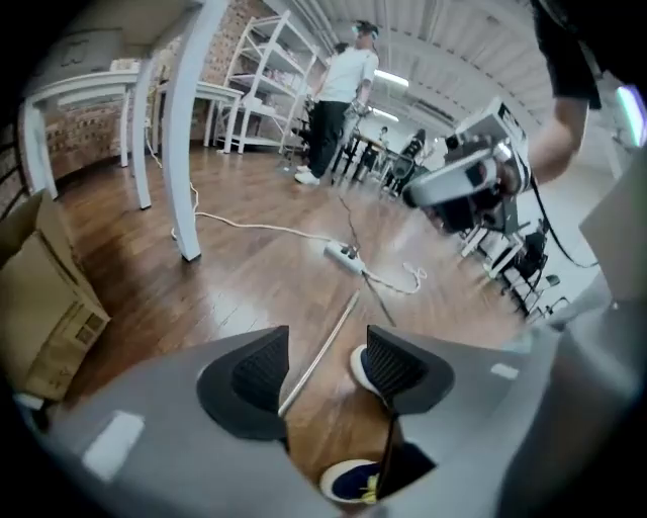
Can you see a broom handle? (yes/no) Answer: Yes
Is it the spot at pixel x=401, y=255 or the spot at pixel x=227, y=333 that's farther from the camera? Answer: spot at pixel x=401, y=255
Give the depth of the spot at pixel x=373, y=236 relative to the camera. (Unit: centimeters) Leave out the unit. Answer: 97.3
